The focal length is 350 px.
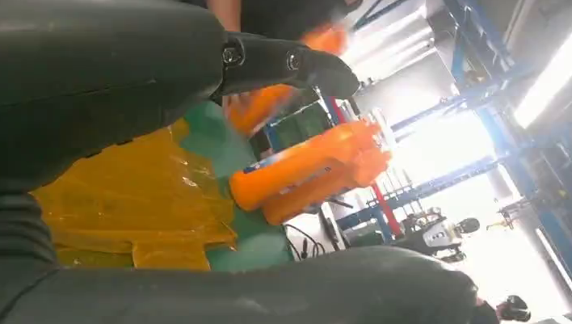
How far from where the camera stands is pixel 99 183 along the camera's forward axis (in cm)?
35.1

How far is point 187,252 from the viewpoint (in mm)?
413

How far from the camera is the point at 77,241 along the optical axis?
298 millimetres

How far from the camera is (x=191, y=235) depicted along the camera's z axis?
0.43m

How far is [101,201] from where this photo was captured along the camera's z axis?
34.1 centimetres

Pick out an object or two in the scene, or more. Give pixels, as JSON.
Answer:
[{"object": "bottles", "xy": [310, 169]}]
